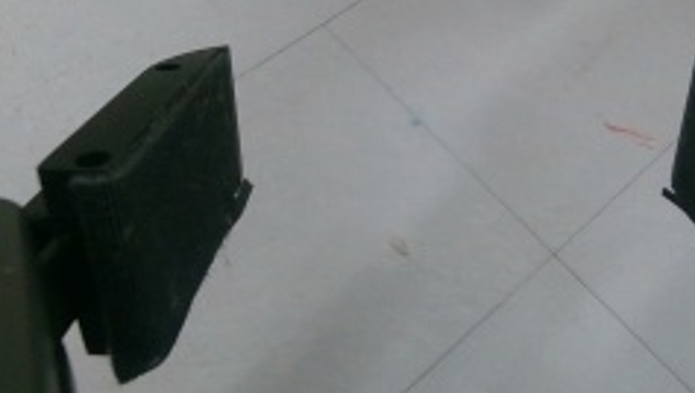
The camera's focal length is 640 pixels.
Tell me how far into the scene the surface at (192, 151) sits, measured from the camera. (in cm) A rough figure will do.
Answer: 9
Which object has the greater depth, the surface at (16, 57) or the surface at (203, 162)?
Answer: surface at (16, 57)
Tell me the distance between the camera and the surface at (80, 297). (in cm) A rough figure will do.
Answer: 8
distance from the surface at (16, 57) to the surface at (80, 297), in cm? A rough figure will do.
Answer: 13
